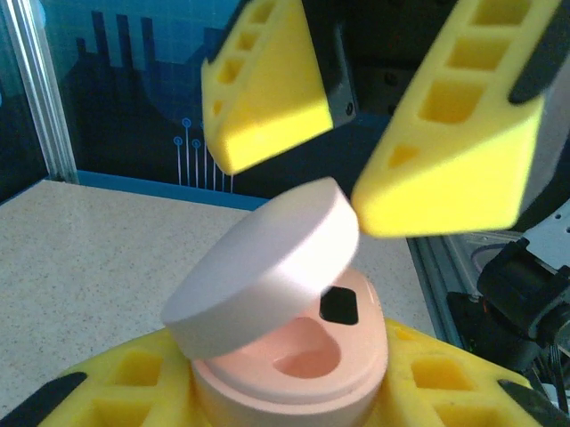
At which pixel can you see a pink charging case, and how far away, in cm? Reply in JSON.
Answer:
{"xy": [294, 356], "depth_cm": 6.3}

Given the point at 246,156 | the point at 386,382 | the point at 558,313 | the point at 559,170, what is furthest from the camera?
the point at 559,170

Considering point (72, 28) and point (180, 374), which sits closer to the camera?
point (180, 374)

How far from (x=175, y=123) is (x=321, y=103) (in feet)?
1.887

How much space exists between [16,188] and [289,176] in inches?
20.07

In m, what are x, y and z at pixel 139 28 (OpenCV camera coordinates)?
(-0.245, -0.311, 0.577)

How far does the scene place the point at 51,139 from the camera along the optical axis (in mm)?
673

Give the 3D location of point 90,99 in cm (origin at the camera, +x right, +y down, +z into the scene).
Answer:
(-37.0, -21.6, 65.3)

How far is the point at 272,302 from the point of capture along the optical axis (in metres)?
0.053

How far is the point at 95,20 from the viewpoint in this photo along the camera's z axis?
0.578 m

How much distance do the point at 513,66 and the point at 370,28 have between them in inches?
3.07

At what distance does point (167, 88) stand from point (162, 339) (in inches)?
24.89

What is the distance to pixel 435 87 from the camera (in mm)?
72

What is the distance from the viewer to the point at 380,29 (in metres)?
0.127

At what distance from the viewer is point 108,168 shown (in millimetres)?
727

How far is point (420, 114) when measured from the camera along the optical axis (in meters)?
0.072

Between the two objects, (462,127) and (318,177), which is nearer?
(462,127)

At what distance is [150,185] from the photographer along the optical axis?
717 millimetres
